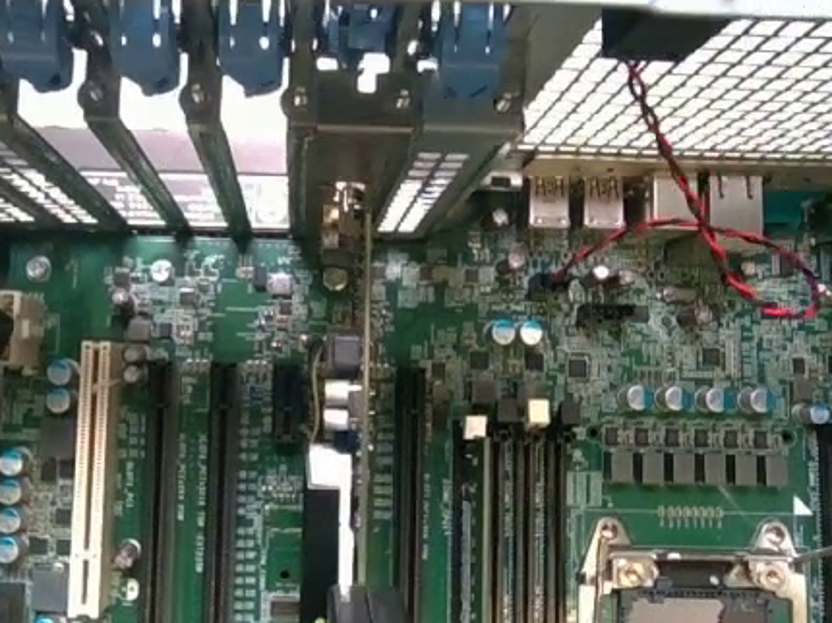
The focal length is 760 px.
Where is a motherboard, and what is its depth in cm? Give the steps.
Pixel: (581, 451)
Edges: (2, 447), (826, 478)
Apparent span = √((826 − 2)² + (478 − 447)²) = 825 px
Physical span ≈ 27.6 cm
Distance from the camera = focal length × physical span ÷ apparent span = 760 × 27.6 ÷ 825 = 25.4 cm
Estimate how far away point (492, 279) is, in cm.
25.9
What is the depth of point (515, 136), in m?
0.154
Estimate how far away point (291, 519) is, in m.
0.252
